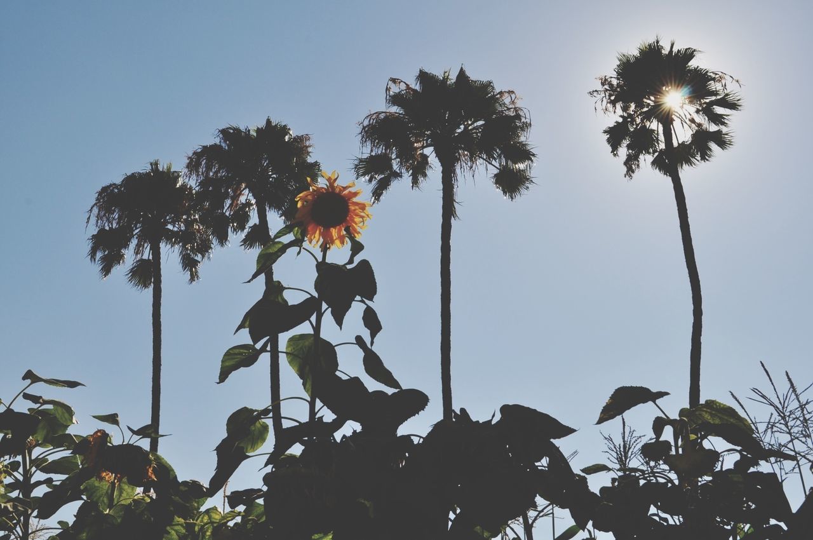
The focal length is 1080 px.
Give the true size of the green leaf located at x=723, y=424 along its longest axis.
24 centimetres
How long is the silhouetted leaf located at x=237, y=444 from one end to the other?
30 centimetres
The broad leaf located at x=627, y=401 from the sunflower stem located at x=315, y=351, distance?
97 centimetres
